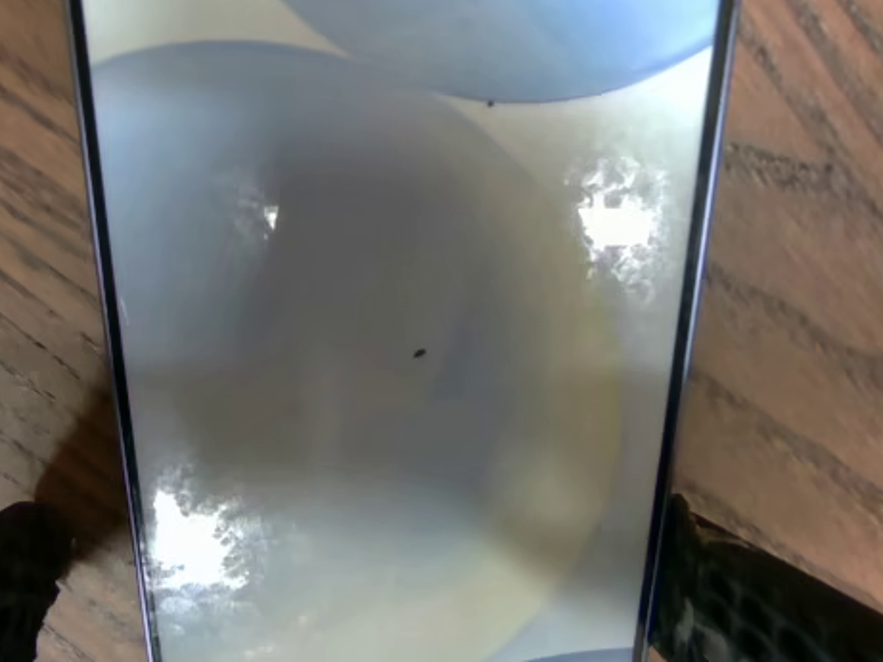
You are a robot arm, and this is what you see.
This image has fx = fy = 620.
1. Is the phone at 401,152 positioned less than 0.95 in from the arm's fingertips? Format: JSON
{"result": false}
